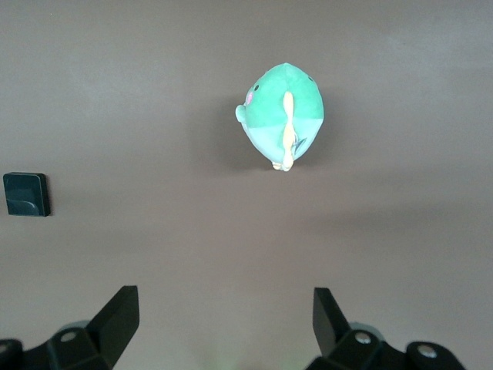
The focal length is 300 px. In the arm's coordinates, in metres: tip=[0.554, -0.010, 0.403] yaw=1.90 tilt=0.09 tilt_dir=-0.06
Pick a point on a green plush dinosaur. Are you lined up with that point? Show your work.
Green plush dinosaur: at (280, 116)
Spot straight below the gripper: (247, 174)
Gap right in the picture ≈ 0.044 m
Gap up in the picture ≈ 0.102 m
Picture right, in the arm's axes = (cos(yaw), sin(yaw)) = (cos(1.90), sin(1.90)) = (-0.323, 0.946)
Picture up, in the arm's axes = (-sin(yaw), cos(yaw)) = (-0.946, -0.323)
Move = gap right * picture right + gap up * picture up = 0.044 * (-0.323, 0.946) + 0.102 * (-0.946, -0.323) = (-0.111, 0.009) m
Target = tip + move = (0.554, -0.010) + (-0.111, 0.009) = (0.443, -0.001) m
Distance to move = sqrt((-0.111)^2 + 0.009^2) = 0.111 m
Lined up (within 0.02 m)? 0.111 >= 0.02, so no
